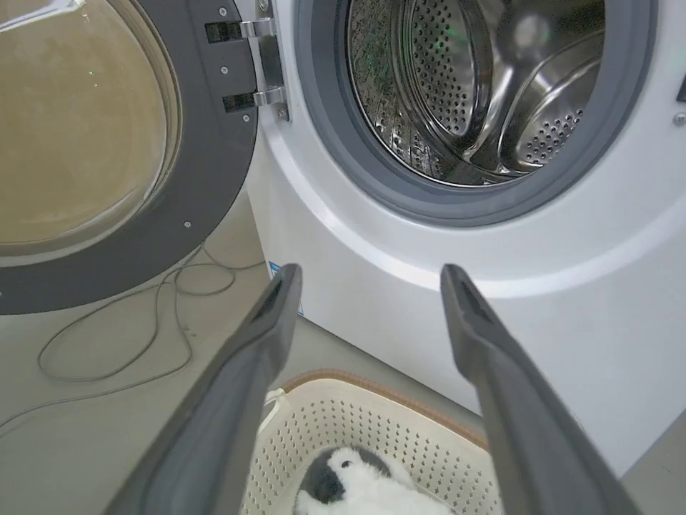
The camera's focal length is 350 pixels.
Query: Estimate the true distance between pixel (371,134) and pixel (72,137). Use metres.
Result: 0.336 metres.
Query: Distance of pixel (225,393) relative to pixel (569,300), in metres?
Result: 0.346 metres.
Query: I'd like to know the distance between pixel (527,74) and pixel (395,328). Use metres.
Result: 0.482 metres.
Query: Which is closer to the camera if you compare pixel (527,74) and pixel (371,134)?
Result: Pixel (371,134).
Query: Estimate depth: pixel (395,328). Use metres.
Result: 0.514 metres.
Query: What's the camera depth reading for pixel (569,300), in metres?
Result: 0.320 metres.
Query: I want to know how far pixel (72,137) is from the camera. Use metres.
Result: 0.359 metres.
Query: From the camera, how far is pixel (225,393), in metres?
Result: 0.071 metres.
